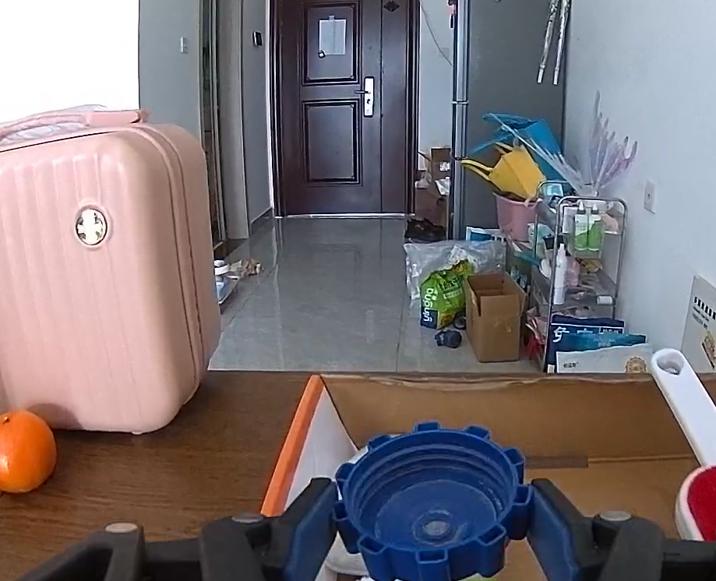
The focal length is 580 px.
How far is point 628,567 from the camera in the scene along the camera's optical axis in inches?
2.95

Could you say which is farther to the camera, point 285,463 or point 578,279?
point 578,279

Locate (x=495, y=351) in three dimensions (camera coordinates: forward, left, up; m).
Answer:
(2.197, -0.530, -0.233)

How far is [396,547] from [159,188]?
33.6 centimetres

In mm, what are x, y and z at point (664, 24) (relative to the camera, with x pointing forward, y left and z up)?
(1475, -901, 847)

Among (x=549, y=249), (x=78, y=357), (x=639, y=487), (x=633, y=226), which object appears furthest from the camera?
(x=549, y=249)

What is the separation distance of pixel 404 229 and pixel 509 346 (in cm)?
224.9

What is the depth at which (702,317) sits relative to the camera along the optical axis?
1.262 metres

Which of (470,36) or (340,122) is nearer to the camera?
(470,36)

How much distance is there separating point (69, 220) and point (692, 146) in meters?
1.517

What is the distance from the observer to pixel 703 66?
1255mm

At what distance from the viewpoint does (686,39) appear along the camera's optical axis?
4.388 feet

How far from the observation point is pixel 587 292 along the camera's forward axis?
1.932m

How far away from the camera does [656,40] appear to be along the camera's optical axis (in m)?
1.552

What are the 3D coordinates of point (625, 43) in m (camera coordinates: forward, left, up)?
(1.825, -0.932, 0.928)

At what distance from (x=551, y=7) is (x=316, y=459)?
289.1 centimetres

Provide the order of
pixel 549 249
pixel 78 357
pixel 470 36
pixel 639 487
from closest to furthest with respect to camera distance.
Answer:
pixel 639 487
pixel 78 357
pixel 549 249
pixel 470 36

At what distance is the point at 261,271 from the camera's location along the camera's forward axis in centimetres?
346.2

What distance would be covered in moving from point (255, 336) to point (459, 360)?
920 mm

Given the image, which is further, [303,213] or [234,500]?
[303,213]

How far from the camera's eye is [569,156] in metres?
2.647

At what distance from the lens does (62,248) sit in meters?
0.381

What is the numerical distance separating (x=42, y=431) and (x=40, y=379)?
0.051 metres
